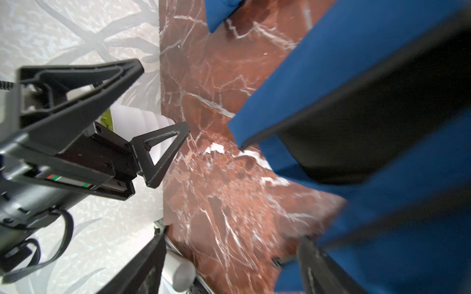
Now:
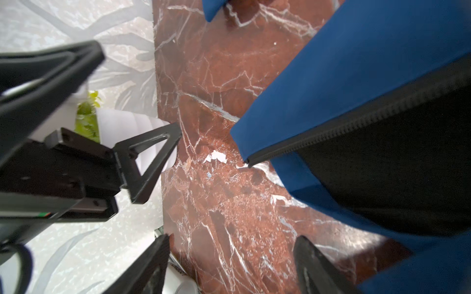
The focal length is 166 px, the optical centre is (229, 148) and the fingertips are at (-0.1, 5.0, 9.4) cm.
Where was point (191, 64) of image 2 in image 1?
[194, 67]
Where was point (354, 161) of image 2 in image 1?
[323, 140]
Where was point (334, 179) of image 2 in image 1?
[308, 158]
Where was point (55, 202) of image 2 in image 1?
[97, 175]
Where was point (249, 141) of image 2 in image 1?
[243, 130]
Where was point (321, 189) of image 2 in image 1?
[298, 168]
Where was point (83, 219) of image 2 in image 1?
[110, 195]
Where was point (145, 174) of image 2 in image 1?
[158, 163]
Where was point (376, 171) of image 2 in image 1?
[340, 147]
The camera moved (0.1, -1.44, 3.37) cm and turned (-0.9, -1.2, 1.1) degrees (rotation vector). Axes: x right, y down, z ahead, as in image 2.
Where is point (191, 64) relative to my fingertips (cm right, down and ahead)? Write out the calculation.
Match in image 1: (194, 67)
Lens distortion: small
Corrected for the turn = (194, 67) rotated by (0.9, 1.2, -1.1) degrees = (196, 65)
Disparity in x = 196 − 191 = 5 px, too small to triangulate
Estimated depth ≈ 25.6 cm
Right of the camera ≈ -5.9 cm
Down from the camera ≈ -12.2 cm
Offset = (right, down, depth) − fingertips = (-5.9, -12.2, 25.6) − (-0.1, 5.0, 9.4) = (-5.8, -17.2, 16.2) cm
Would the fingertips close on that exact spot? no
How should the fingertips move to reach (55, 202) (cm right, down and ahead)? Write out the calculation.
Match in image 1: (97, 175)
Lens distortion: small
Corrected for the turn = (97, 175) rotated by (0.9, 1.2, -1.1) degrees = (103, 174)
Disparity in x = 103 − 55 = 48 px
Pixels from centre = 103 − 229 = -126 px
Depth = (focal length × move right − pixels from centre × move ahead) ÷ disparity = (166 × 0.1 − (-126) × 3.37) ÷ 48 = (16.6 − (-424.62)) ÷ 48 = 441.22 ÷ 48 = 9.2 cm
Right of the camera ≈ -9.7 cm
Down from the camera ≈ 2.8 cm
Offset = (right, down, depth) − fingertips = (-9.7, 2.8, 9.2) − (-0.1, 5.0, 9.4) = (-9.6, -2.2, -0.2) cm
Would the fingertips close on that exact spot? no
